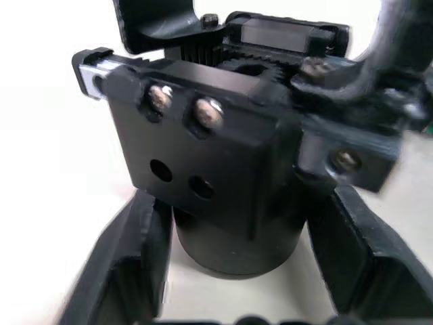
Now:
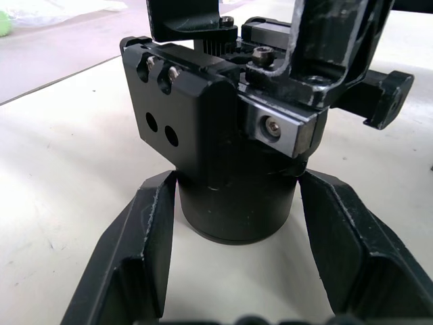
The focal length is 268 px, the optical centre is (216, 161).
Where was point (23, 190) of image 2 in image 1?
out of view
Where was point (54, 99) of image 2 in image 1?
out of view
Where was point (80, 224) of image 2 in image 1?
[63, 299]
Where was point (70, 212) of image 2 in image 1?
[42, 287]
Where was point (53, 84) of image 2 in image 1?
out of view
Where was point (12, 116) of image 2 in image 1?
out of view
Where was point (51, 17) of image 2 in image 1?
out of view
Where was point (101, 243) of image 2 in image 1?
on the gripper
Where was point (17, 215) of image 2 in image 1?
out of view
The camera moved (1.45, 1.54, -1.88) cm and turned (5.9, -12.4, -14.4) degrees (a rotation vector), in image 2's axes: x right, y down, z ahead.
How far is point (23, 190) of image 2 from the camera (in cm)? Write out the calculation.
Same point in image 1: out of view, so can't triangulate
Estimated depth ≈ 11.9 cm
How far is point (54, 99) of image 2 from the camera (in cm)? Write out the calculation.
Same point in image 1: out of view, so can't triangulate
Estimated depth ≈ 18.9 cm
